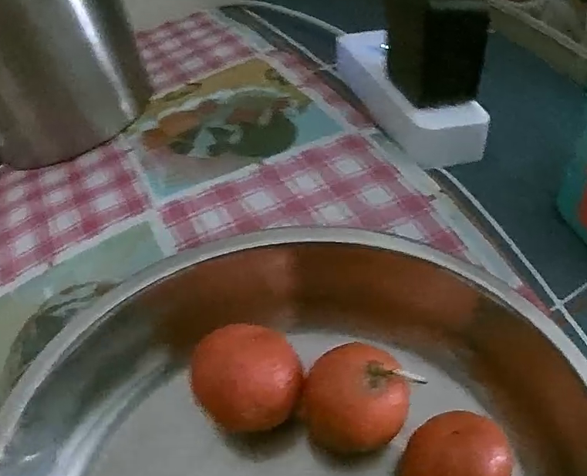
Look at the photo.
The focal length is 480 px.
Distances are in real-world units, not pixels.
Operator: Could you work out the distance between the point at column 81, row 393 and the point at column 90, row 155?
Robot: 17.6 centimetres
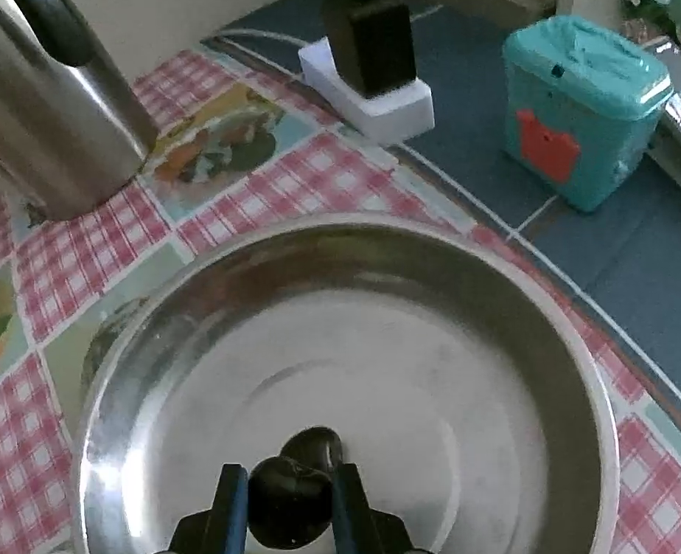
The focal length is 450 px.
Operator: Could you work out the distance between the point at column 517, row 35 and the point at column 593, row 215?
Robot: 10.8 centimetres
